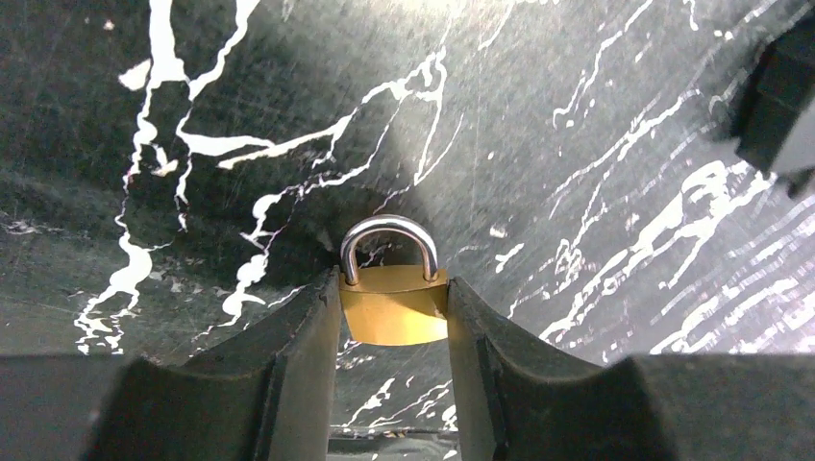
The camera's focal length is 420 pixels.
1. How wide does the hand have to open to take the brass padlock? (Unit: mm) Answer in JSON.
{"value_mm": 36}
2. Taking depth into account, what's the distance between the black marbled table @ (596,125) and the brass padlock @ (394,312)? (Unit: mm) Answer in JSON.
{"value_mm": 95}
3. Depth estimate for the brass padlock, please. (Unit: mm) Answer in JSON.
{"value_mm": 140}
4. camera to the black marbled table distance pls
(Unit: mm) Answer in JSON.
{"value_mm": 143}
